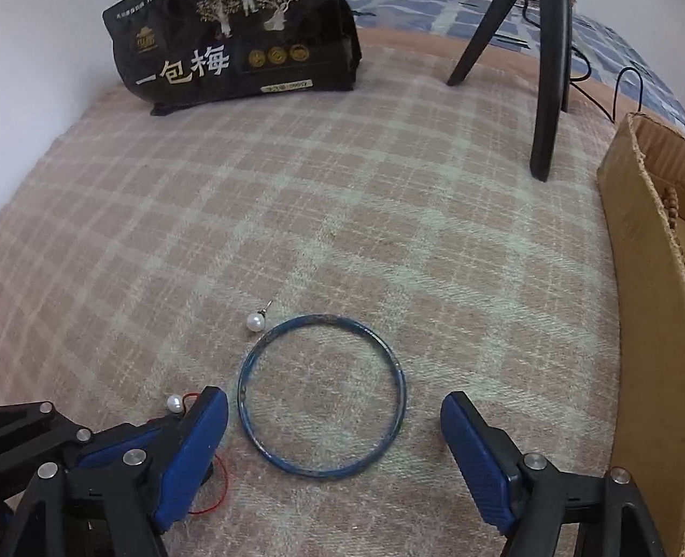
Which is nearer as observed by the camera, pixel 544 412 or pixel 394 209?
pixel 544 412

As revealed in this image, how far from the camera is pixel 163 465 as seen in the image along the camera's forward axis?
65mm

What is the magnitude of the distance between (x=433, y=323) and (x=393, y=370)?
2.8cm

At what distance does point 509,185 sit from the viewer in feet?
0.600

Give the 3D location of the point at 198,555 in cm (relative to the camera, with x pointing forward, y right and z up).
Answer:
(9.5, -6.2, -11.9)

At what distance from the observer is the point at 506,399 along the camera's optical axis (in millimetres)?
120

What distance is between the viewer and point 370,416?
124 mm

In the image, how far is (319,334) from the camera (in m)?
0.144

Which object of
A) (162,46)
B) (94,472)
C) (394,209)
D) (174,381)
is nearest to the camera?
(94,472)

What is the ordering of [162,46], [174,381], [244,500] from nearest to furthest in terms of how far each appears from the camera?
[244,500]
[174,381]
[162,46]

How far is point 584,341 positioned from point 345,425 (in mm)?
120

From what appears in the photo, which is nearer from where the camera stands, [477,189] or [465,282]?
[465,282]

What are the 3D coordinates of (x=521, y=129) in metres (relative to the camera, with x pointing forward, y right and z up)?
(0.217, 0.142, 0.120)

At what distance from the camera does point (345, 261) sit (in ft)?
0.537

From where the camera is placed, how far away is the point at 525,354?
0.129 m

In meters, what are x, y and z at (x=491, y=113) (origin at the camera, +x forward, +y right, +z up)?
(0.227, 0.121, 0.136)

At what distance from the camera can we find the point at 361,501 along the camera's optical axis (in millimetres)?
107

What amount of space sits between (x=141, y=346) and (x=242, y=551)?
11.4 centimetres

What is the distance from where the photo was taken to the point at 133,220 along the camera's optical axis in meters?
0.201

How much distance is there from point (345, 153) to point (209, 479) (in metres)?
0.200

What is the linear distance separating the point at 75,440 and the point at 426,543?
148mm

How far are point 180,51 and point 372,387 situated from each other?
32.1cm

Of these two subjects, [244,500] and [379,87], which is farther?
[379,87]
